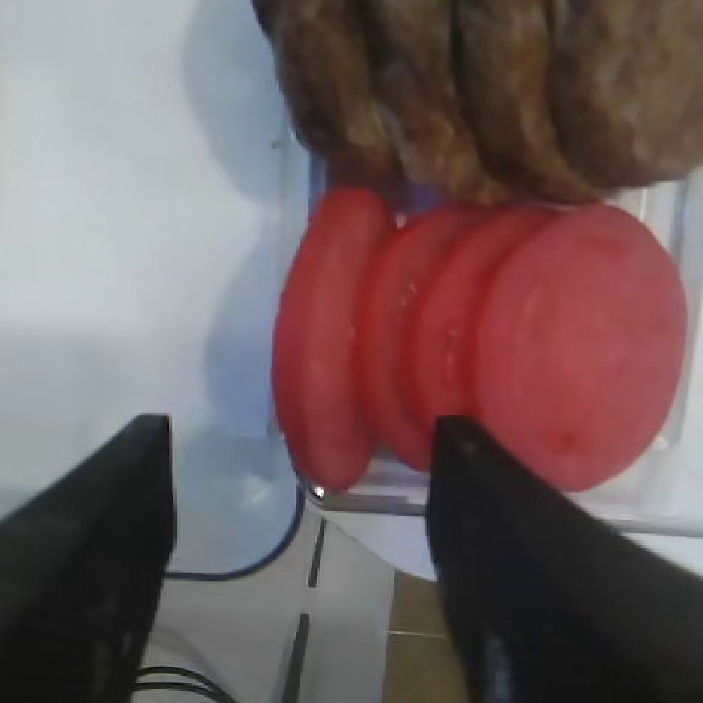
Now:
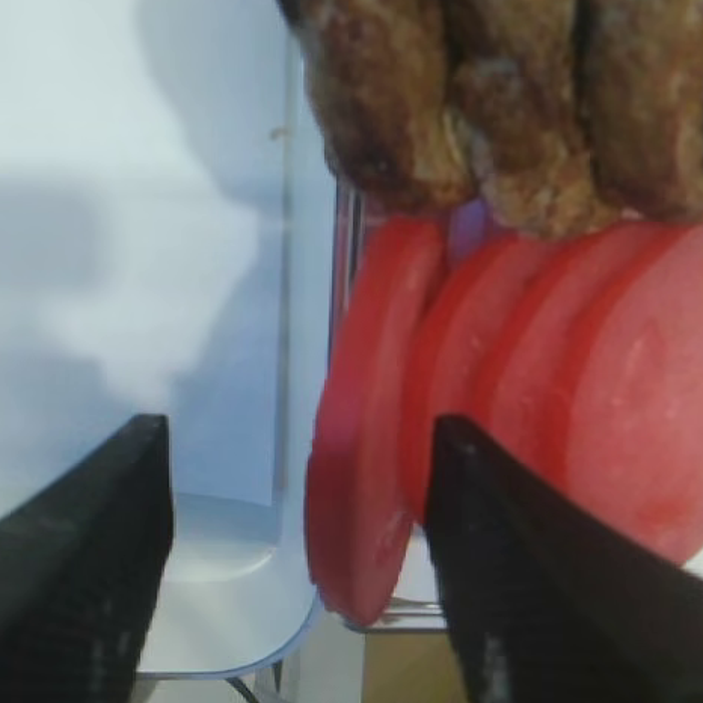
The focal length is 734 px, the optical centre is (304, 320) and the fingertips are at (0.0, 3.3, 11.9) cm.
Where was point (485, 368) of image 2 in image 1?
[415, 307]
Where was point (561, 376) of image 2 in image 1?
[473, 314]
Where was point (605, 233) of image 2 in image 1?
[503, 211]
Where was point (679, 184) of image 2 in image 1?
[531, 154]
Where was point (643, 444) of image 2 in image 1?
[544, 377]
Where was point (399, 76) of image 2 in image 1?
[331, 64]
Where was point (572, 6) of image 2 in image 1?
[447, 32]
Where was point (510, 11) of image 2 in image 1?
[401, 28]
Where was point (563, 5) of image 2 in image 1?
[438, 29]
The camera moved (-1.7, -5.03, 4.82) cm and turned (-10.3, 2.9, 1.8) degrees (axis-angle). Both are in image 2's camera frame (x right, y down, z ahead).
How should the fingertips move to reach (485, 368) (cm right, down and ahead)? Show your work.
In image 1: (415, 307)
Lens distortion: small
Without the rotation = (415, 307) rotated by (10.3, -2.9, -1.8) degrees = (376, 171)
Disparity in y = 171 - 368 = -197 px
Pixels from centre = 171 - 320 = -149 px
Depth = (focal length * move down - pixels from centre * move ahead) / disparity = (734 * (-5.03) - (-149) * 4.82) / (-197) = (-3692.02 - (-718.18)) / (-197) = -2973.84 / (-197) = 15.1 cm
Right of the camera = (x - centre x) * depth / focal length = (485 - 304) * 15.1 / 734 = 3.7 cm
Down from the camera = (y - centre y) * depth / focal length = (368 - 320) * 15.1 / 734 = 1.0 cm
Offset = (right, down, depth) - fingertips = (3.7, 1.0, 15.1) - (0.0, 3.3, 11.9) = (3.7, -2.3, 3.2) cm
Would the fingertips close on that exact spot? no
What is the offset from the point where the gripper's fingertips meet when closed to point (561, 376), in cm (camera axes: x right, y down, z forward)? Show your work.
In image 1: (473, 314)
Lens distortion: small
Without the rotation = (473, 314) rotated by (10.3, -2.9, -1.8) degrees = (435, 176)
Disparity in y = 176 - 376 = -200 px
Pixels from centre = 176 - 320 = -144 px
Depth = (focal length * move down - pixels from centre * move ahead) / disparity = (734 * (-5.03) - (-144) * 4.82) / (-200) = (-3692.02 - (-694.08)) / (-200) = -2997.94 / (-200) = 15.0 cm
Right of the camera = (x - centre x) * depth / focal length = (561 - 304) * 15.0 / 734 = 5.3 cm
Down from the camera = (y - centre y) * depth / focal length = (376 - 320) * 15.0 / 734 = 1.1 cm
Offset = (right, down, depth) - fingertips = (5.3, 1.1, 15.0) - (0.0, 3.3, 11.9) = (5.3, -2.2, 3.1) cm
Would the fingertips close on that exact spot? no
